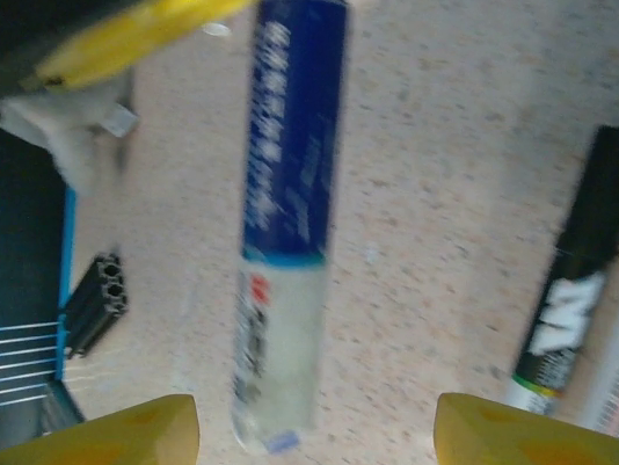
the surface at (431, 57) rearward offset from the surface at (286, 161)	10 centimetres
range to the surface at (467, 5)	18 centimetres
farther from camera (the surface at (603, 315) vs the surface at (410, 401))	The surface at (410, 401)
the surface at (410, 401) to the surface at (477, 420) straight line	12 centimetres
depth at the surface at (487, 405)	8 centimetres
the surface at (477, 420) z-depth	7 centimetres
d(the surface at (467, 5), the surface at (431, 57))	2 centimetres
